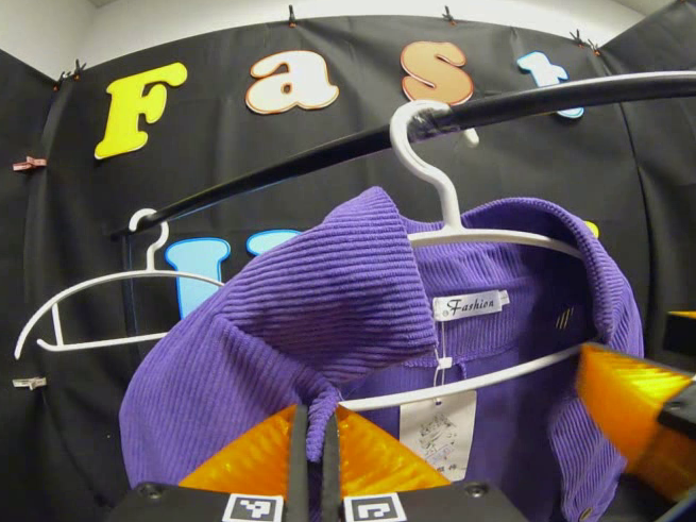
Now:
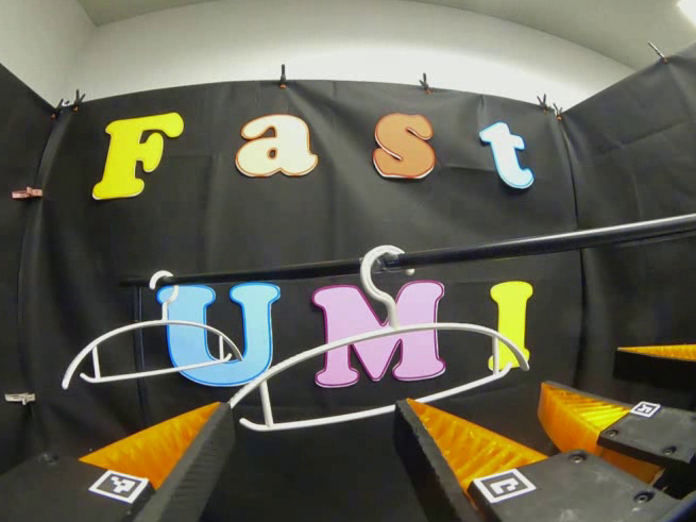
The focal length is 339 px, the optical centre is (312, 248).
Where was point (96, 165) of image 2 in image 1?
[97, 125]
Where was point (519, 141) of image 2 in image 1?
[560, 71]
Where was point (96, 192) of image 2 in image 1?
[98, 152]
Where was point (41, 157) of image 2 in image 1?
[43, 128]
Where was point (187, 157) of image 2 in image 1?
[192, 103]
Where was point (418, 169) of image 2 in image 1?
[454, 96]
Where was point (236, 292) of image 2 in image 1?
[253, 243]
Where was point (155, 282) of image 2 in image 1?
[137, 223]
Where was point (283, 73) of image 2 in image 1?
[291, 14]
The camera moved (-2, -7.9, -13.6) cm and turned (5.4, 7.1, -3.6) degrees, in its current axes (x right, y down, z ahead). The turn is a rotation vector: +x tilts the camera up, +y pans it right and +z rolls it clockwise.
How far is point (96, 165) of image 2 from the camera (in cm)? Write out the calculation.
In image 1: (97, 125)
Lens distortion: too large to triangulate
Depth ≈ 87.6 cm
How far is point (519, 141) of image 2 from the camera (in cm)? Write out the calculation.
In image 1: (560, 71)
Lens distortion: too large to triangulate
Depth ≈ 96.5 cm
